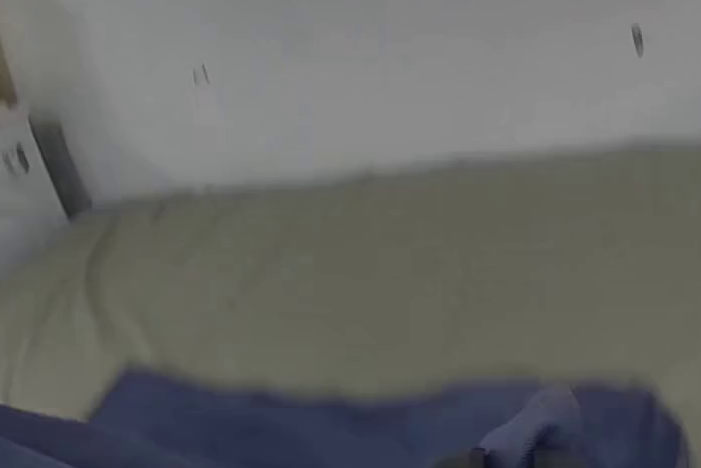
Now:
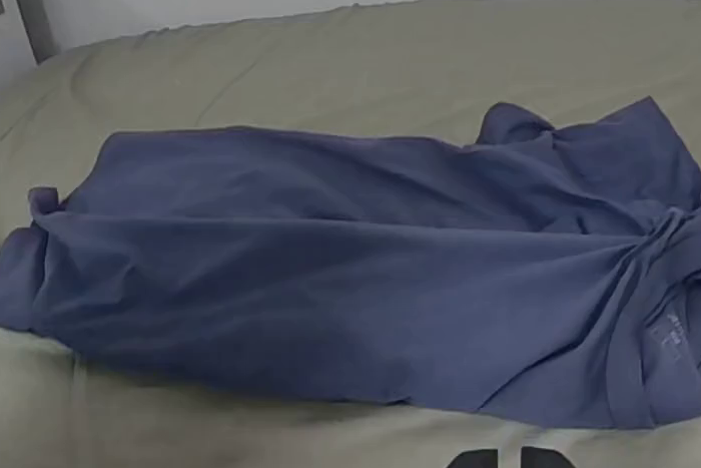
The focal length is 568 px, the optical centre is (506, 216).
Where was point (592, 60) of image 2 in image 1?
[605, 279]
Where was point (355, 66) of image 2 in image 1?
[356, 286]
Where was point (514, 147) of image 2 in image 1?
out of view
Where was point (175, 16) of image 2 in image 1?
[197, 175]
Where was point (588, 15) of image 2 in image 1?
[608, 191]
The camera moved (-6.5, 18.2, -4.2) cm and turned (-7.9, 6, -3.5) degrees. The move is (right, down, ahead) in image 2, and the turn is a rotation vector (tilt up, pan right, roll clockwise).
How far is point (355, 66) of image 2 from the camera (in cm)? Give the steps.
Match in image 1: (356, 286)
Lens distortion: too large to triangulate
Estimated depth: about 73.9 cm
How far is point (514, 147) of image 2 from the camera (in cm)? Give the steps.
Match in image 1: out of view, so can't triangulate
Estimated depth: about 42.1 cm
